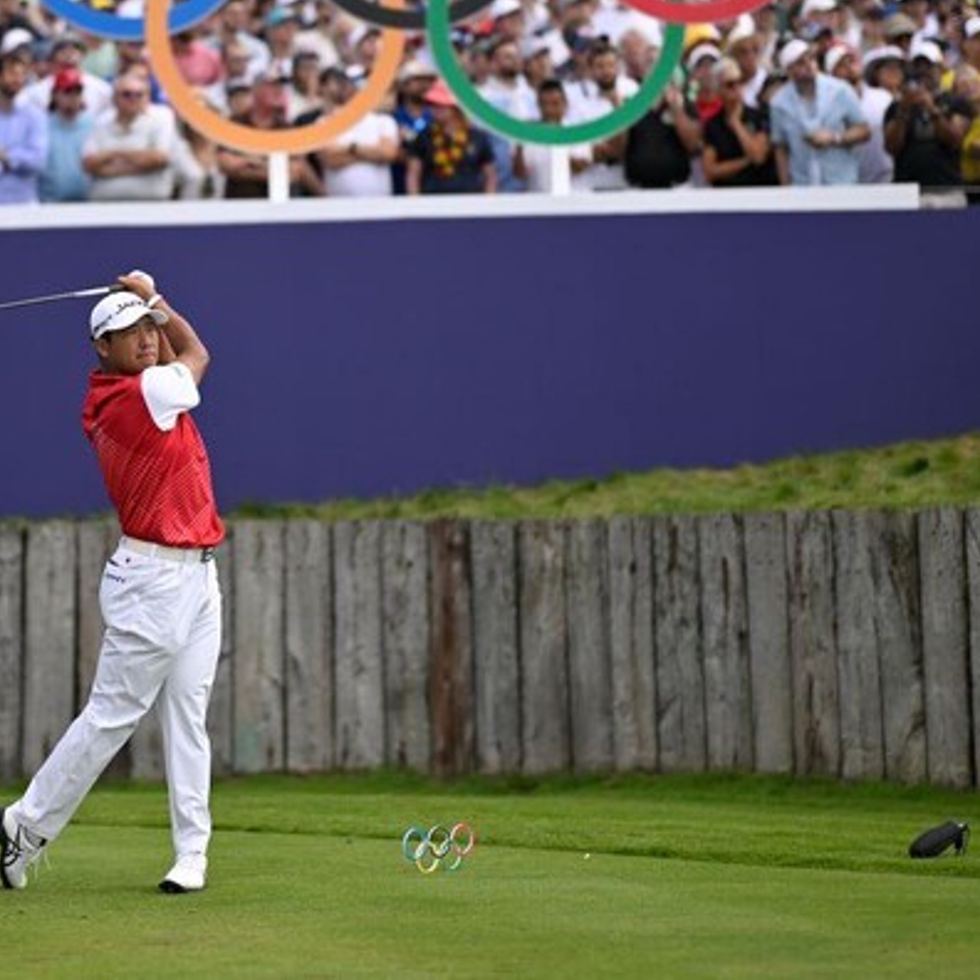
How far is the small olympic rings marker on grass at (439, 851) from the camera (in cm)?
1258.6
